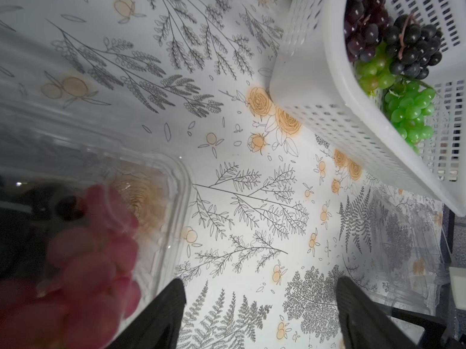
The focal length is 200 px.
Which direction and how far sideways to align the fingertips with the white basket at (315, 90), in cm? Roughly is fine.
right 4 cm
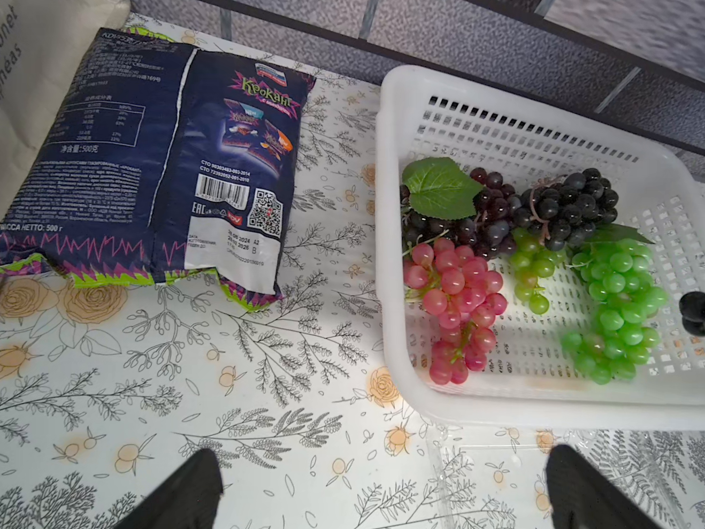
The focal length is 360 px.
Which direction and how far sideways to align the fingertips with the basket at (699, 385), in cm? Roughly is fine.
right 30 cm
